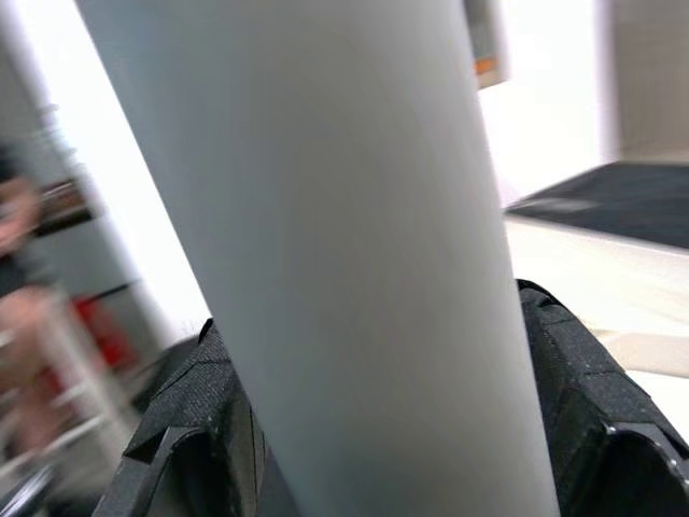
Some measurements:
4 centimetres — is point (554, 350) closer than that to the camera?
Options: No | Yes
No
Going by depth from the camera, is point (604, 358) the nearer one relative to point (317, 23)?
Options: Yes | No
No
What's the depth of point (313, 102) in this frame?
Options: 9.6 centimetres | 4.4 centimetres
4.4 centimetres
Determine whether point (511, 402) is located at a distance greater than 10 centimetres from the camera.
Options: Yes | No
No
